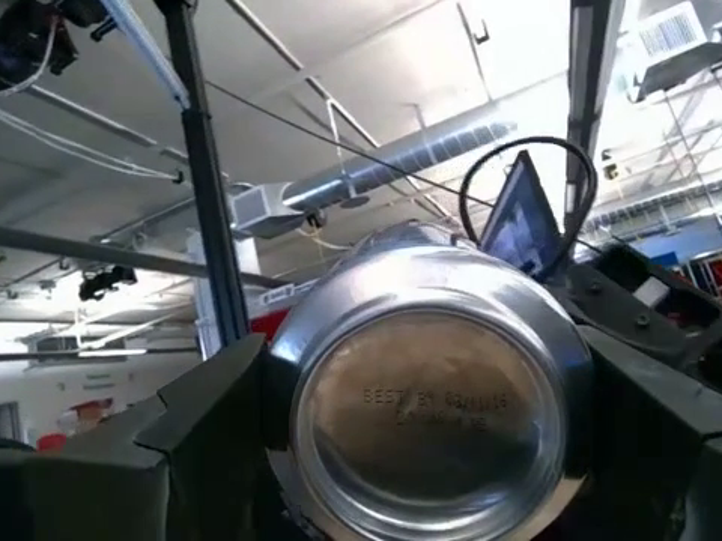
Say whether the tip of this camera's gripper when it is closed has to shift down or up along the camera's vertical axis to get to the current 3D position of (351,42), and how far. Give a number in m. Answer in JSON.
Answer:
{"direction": "up", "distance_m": 1.165}

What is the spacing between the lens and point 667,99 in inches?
136.11

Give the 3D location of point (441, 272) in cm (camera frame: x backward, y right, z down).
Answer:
(-8.7, 1.4, 0.0)

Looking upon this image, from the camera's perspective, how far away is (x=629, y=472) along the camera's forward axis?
7.4 cm

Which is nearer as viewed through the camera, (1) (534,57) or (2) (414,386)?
(2) (414,386)

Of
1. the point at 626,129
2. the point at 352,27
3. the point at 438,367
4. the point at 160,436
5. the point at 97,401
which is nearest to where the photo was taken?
the point at 160,436

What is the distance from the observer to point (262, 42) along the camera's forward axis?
91.11 inches

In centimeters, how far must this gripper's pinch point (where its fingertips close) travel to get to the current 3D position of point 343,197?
318.8

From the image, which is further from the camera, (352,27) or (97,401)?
(97,401)

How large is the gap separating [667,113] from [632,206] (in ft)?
4.307

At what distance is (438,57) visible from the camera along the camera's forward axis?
8.780 feet

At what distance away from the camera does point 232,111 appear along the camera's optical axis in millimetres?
2743

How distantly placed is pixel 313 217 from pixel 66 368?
328.6 cm

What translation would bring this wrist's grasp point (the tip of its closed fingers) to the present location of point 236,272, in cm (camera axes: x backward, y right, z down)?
(-53.3, -17.4, -1.6)

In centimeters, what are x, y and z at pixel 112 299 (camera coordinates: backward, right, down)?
(-479.9, -249.3, 29.4)

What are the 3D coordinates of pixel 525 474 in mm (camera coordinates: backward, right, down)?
(-83, 28, 35)

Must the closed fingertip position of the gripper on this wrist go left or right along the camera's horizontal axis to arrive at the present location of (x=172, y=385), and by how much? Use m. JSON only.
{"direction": "left", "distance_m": 0.039}

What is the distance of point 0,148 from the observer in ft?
8.615

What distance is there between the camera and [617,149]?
4098 millimetres

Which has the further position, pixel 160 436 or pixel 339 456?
pixel 339 456

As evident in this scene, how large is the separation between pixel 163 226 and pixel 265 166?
3.926 ft

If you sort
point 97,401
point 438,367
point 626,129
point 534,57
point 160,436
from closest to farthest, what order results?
point 160,436, point 438,367, point 534,57, point 626,129, point 97,401

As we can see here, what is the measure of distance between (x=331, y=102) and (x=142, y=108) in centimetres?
105.1

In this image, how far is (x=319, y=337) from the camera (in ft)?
0.281

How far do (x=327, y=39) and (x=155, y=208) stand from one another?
2054 mm

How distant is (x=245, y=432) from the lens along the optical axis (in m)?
0.086

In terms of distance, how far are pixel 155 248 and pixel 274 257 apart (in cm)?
104.2
